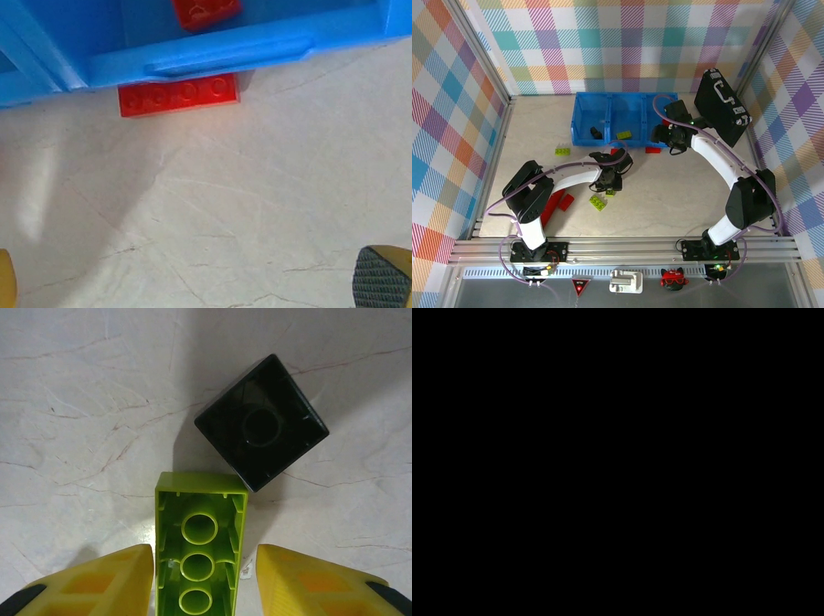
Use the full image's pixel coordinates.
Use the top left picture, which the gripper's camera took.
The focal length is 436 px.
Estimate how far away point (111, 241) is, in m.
0.262
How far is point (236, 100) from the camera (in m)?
0.222
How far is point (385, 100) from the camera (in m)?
0.222
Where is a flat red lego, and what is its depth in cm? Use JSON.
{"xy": [178, 94], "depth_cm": 22.7}
